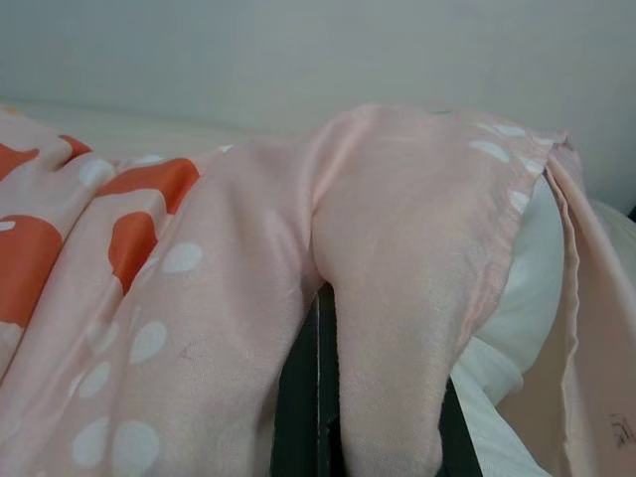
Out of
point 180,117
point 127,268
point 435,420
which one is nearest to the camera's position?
point 435,420

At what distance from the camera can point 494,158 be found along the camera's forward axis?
0.409 feet

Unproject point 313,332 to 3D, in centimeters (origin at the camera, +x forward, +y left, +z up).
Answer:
(7.4, 0.1, -1.8)

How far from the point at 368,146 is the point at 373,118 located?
0.02m

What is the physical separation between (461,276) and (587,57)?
965 mm

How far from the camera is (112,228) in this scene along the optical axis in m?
0.14

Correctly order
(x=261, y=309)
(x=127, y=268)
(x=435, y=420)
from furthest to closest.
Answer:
(x=127, y=268), (x=261, y=309), (x=435, y=420)

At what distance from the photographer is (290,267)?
0.10m

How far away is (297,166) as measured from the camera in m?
0.13

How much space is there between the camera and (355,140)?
13.8cm

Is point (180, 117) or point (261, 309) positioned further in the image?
point (180, 117)

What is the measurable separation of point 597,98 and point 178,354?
1029mm

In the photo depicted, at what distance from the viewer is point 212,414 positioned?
0.08 metres

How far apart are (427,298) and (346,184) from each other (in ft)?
0.17

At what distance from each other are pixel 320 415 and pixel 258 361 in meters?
0.03

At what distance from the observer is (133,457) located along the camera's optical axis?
72mm

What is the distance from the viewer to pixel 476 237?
9.1 cm

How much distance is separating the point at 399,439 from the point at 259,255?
2.25 inches

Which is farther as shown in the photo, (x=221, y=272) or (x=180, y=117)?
(x=180, y=117)

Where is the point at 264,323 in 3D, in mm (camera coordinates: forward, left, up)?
(90, 12, -20)

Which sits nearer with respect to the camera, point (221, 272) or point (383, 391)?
point (383, 391)

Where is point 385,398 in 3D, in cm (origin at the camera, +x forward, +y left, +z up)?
(6.4, -1.1, -2.7)

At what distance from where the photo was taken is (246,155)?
14.4 centimetres
